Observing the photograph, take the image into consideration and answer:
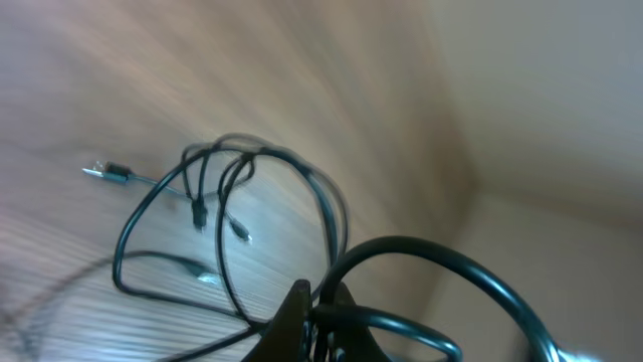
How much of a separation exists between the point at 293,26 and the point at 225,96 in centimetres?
10.9

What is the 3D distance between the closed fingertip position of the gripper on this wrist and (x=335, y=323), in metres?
0.028

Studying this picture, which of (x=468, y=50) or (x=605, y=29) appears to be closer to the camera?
(x=605, y=29)

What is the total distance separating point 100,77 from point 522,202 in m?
0.962

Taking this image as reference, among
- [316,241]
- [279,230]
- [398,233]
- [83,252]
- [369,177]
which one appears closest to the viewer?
[83,252]

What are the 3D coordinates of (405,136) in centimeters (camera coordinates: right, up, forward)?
(14.3, 7.8, 55.9)

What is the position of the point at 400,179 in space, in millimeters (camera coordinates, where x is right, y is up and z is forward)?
(140, 4, 586)

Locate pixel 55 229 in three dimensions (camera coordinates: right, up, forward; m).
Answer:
(-0.202, -0.036, 0.244)

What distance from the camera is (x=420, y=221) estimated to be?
0.689 metres

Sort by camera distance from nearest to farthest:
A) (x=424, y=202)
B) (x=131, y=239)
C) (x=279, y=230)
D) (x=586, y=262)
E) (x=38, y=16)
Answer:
(x=38, y=16), (x=131, y=239), (x=279, y=230), (x=424, y=202), (x=586, y=262)

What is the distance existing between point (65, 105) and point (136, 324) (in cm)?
20.7

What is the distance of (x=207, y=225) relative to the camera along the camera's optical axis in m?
0.336

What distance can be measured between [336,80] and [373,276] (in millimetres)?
368

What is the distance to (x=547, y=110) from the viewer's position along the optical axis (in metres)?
0.570

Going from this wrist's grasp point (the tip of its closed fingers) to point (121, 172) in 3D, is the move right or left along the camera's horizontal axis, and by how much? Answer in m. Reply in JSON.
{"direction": "left", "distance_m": 0.164}

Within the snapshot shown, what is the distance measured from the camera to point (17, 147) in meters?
0.218

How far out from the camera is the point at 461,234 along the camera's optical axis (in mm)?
894

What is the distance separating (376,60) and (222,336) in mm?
410

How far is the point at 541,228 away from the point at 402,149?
1.945 feet

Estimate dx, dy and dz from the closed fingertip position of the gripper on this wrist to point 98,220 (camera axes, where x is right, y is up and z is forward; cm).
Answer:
(-18.1, 0.2, 16.8)

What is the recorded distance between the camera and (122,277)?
28.8cm

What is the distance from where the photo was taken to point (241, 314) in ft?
1.315

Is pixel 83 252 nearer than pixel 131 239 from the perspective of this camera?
Yes

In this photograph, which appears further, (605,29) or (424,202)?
(424,202)

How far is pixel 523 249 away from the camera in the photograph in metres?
0.885

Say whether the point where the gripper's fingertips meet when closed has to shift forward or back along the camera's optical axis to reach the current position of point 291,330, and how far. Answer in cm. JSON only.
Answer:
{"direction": "back", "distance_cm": 3.1}

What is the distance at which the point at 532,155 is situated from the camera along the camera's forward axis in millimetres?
693
